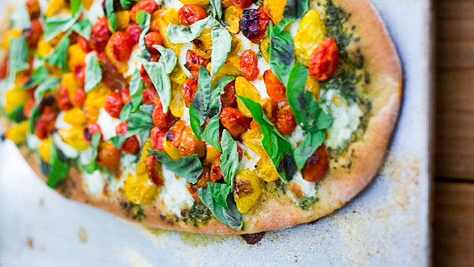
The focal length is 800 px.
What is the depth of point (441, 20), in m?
0.559
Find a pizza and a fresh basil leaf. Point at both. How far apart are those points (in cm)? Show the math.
Pizza: pixel (195, 75), depth ≈ 64.1 cm
Fresh basil leaf: pixel (269, 135), depth ≈ 59.7 cm
Gap across the image ≈ 7.1 cm
Depth gap = 64.1 - 59.7 = 4.4 cm
Distance = √(gap across the image² + depth gap²) = √(7.1² + 4.4²) = 8.4 cm
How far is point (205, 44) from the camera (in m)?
0.635
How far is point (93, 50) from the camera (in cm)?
72.0
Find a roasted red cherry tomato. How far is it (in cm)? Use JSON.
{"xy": [324, 60], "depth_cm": 57.9}
